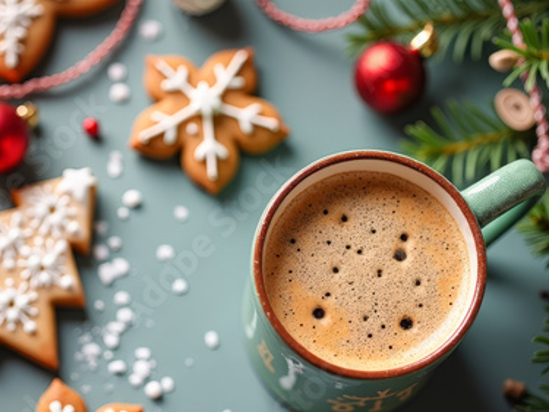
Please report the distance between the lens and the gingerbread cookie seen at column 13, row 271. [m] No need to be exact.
About 0.43 m.
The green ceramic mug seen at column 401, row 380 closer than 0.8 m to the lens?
Yes.
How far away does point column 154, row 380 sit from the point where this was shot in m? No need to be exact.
About 0.44 m.
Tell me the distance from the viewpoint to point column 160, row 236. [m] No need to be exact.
About 0.44 m.
